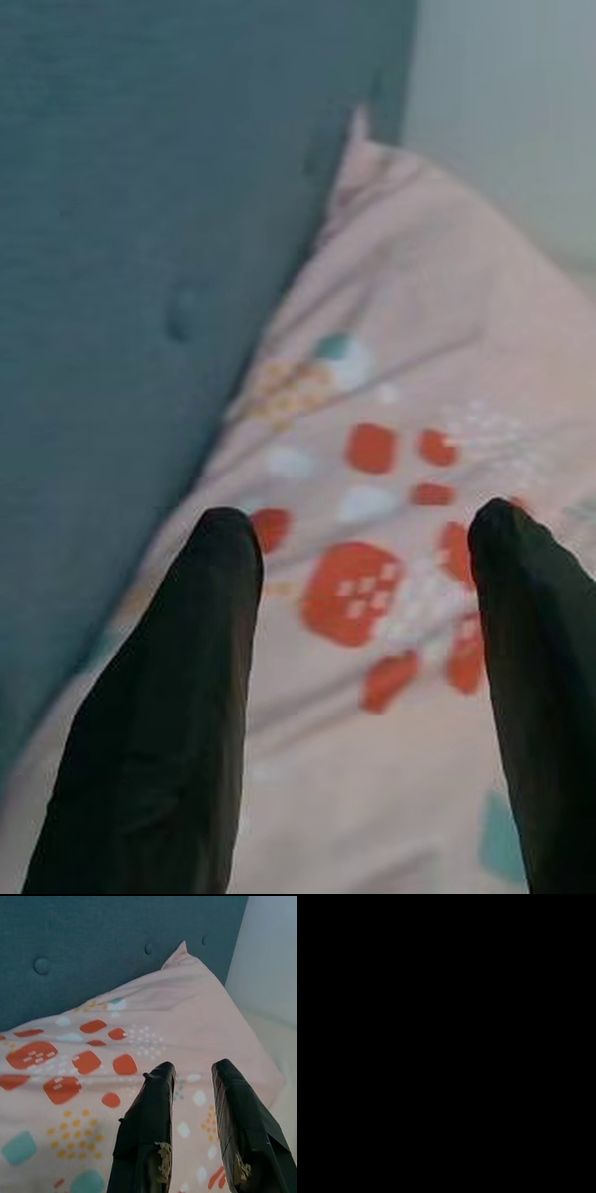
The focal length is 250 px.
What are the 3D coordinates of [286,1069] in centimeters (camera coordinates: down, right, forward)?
(6.5, 35.8, 62.6)

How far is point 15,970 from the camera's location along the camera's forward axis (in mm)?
323

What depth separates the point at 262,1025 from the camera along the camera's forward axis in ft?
2.611

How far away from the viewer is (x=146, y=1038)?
35.7 centimetres

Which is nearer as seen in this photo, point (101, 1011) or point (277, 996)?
point (101, 1011)

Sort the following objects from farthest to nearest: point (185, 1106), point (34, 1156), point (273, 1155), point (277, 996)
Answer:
point (277, 996)
point (185, 1106)
point (34, 1156)
point (273, 1155)

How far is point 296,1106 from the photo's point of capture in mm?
525

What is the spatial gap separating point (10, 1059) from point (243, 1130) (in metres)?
0.271

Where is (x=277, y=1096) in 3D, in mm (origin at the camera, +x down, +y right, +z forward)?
(117, 293, 548)

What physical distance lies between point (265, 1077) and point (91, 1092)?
327mm

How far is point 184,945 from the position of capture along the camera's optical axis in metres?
0.557

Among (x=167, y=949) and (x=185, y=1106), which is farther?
(x=167, y=949)

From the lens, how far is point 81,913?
0.354 metres

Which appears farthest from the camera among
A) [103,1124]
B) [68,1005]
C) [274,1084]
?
[274,1084]

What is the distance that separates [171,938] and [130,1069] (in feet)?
1.115

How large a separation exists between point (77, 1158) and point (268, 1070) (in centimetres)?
37.7

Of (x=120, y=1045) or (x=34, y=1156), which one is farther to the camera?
(x=120, y=1045)

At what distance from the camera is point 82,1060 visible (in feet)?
0.981

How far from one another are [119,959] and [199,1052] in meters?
0.215

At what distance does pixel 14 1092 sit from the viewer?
0.257m

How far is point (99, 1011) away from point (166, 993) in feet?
0.404

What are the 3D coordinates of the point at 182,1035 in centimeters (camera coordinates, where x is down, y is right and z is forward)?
(-1.4, 5.3, 38.6)

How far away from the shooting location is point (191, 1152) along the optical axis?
0.311 meters
